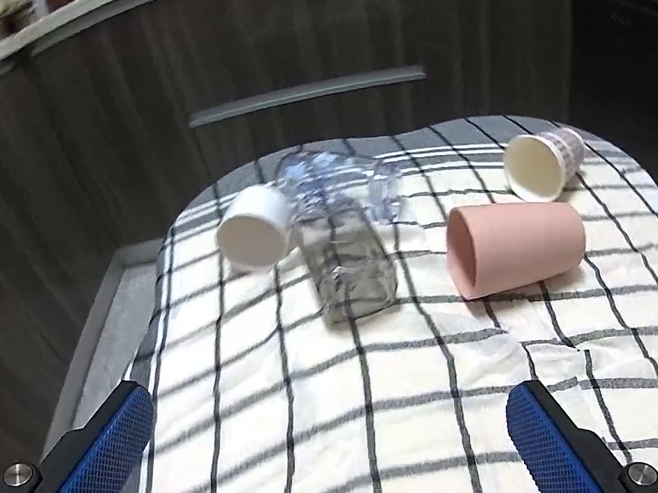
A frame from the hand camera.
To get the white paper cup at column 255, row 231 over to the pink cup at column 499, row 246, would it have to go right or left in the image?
right
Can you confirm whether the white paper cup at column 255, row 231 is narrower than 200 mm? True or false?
true
